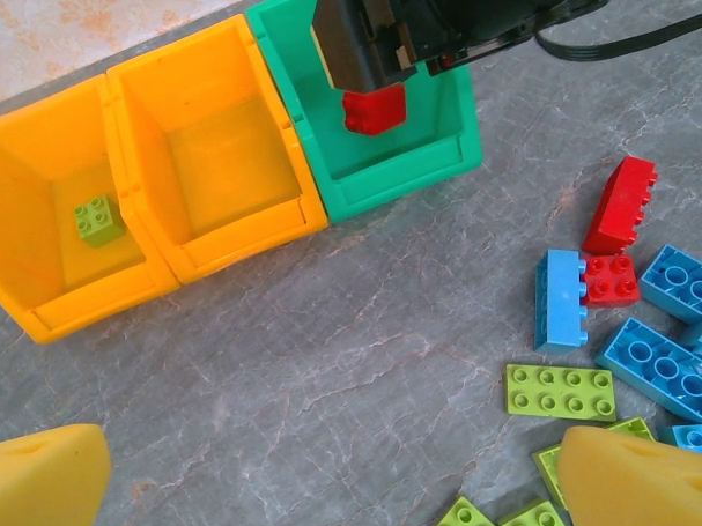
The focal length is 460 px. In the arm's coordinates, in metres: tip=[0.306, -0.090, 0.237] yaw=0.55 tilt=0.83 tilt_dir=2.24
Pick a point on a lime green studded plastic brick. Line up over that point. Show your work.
Lime green studded plastic brick: pixel (577, 393)
Where the gripper would land: (380, 454)
Offset right in the image ≈ 0.126 m
Offset up in the image ≈ 0.035 m
Image right, in the arm's axes = (cos(yaw), sin(yaw)) = (cos(0.55), sin(0.55)) = (0.853, 0.523)
Image up, in the arm's axes = (-sin(yaw), cos(yaw)) = (-0.523, 0.853)
Move = offset right · image right + offset up · image up = 0.126 · (0.853, 0.523) + 0.035 · (-0.523, 0.853) = (0.089, 0.096) m
Target = tip + move = (0.306, -0.090) + (0.089, 0.096) = (0.395, 0.006) m
Distance to move = √(0.089² + 0.096²) = 0.131 m
Lined up before moving (within 0.02 m)? 0.131 ≥ 0.02, so no
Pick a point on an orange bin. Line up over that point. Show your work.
Orange bin: pixel (220, 182)
Where the gripper would land: (380, 454)
Offset right in the image ≈ -0.130 m
Offset up in the image ≈ 0.223 m
Image right, in the arm's axes = (cos(yaw), sin(yaw)) = (cos(0.55), sin(0.55)) = (0.853, 0.523)
Image up, in the arm's axes = (-sin(yaw), cos(yaw)) = (-0.523, 0.853)
Move = offset right · image right + offset up · image up = -0.130 · (0.853, 0.523) + 0.223 · (-0.523, 0.853) = (-0.228, 0.122) m
Target = tip + move = (0.306, -0.090) + (-0.228, 0.122) = (0.078, 0.032) m
Distance to move = √((-0.228)² + 0.122²) = 0.259 m
Lined up before moving (within 0.02 m)? 0.259 ≥ 0.02, so no
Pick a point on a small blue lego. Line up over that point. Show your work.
Small blue lego: pixel (559, 288)
Where the gripper would land: (380, 454)
Offset right in the image ≈ 0.119 m
Offset up in the image ≈ 0.099 m
Image right, in the arm's axes = (cos(yaw), sin(yaw)) = (cos(0.55), sin(0.55)) = (0.853, 0.523)
Image up, in the arm's axes = (-sin(yaw), cos(yaw)) = (-0.523, 0.853)
Move = offset right · image right + offset up · image up = 0.119 · (0.853, 0.523) + 0.099 · (-0.523, 0.853) = (0.050, 0.147) m
Target = tip + move = (0.306, -0.090) + (0.050, 0.147) = (0.356, 0.057) m
Distance to move = √(0.050² + 0.147²) = 0.155 m
Lined up before moving (within 0.02 m)? 0.155 ≥ 0.02, so no
